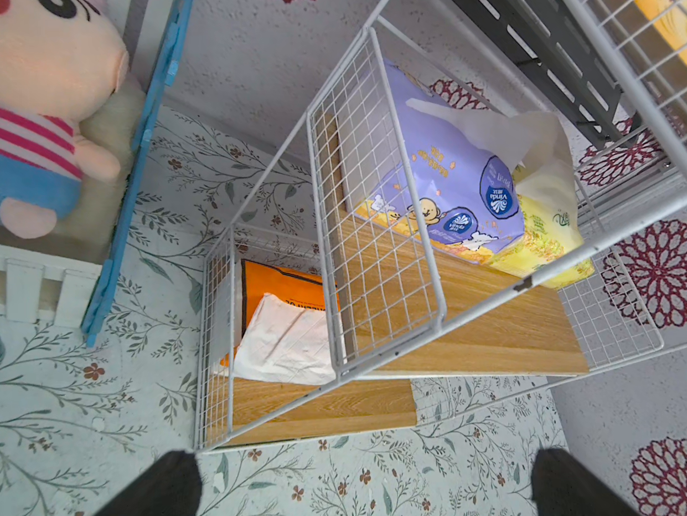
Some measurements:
- If you measured from the camera, would the orange pack @ x=283, y=282 or the spot at x=182, y=1 be closer? Reply in plain English.
- Checking the orange pack @ x=283, y=282 against the spot at x=182, y=1, the one with less depth is the spot at x=182, y=1.
- How far off is the spot at x=160, y=91 from whoever took this picture? Give it in cm. Reply in plain English.
- The distance from the camera to the spot at x=160, y=91 comes out to 30.8cm.
- Which of these two is further from the camera: the spot at x=82, y=227, the spot at x=584, y=391? Reply in plain English.
- Between the spot at x=82, y=227 and the spot at x=584, y=391, the more distant from the lens is the spot at x=584, y=391.
- What's the distance to the spot at x=514, y=379 from the camera position? Give it in cm. Reply in plain English.
- The photo places the spot at x=514, y=379 at a depth of 70.8cm.
